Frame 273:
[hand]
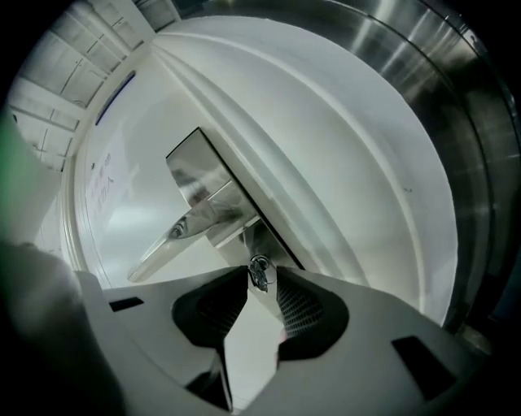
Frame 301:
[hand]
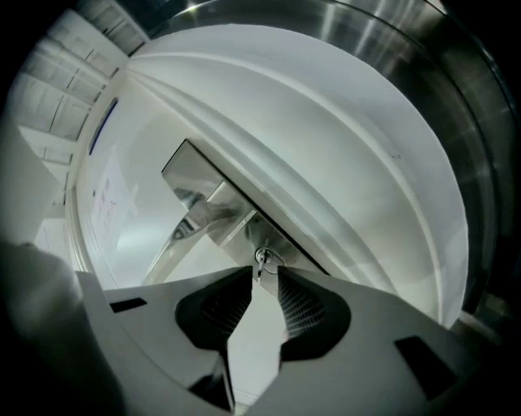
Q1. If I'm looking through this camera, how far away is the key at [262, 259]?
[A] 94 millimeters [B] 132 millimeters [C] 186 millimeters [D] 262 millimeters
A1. [B]

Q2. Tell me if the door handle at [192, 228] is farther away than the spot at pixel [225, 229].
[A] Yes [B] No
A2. [B]

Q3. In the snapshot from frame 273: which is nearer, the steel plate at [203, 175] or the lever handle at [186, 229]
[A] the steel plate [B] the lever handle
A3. [B]

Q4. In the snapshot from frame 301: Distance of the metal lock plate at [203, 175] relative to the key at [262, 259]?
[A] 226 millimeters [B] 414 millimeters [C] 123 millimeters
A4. [C]

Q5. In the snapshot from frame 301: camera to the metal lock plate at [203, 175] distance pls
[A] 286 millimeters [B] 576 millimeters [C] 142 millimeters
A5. [C]

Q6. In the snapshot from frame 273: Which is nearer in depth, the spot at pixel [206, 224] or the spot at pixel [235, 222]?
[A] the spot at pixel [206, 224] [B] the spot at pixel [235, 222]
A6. [A]

